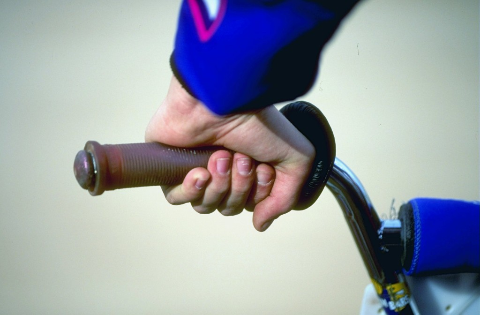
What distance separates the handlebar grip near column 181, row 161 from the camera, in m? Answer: approximately 0.331 m
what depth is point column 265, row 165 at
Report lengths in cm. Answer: approximately 37.1 cm
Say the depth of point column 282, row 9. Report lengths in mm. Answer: approximately 238 mm
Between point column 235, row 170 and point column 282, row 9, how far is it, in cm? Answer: approximately 14.1 cm
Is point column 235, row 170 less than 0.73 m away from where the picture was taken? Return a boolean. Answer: true
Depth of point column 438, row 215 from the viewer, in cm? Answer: approximately 35.5 cm
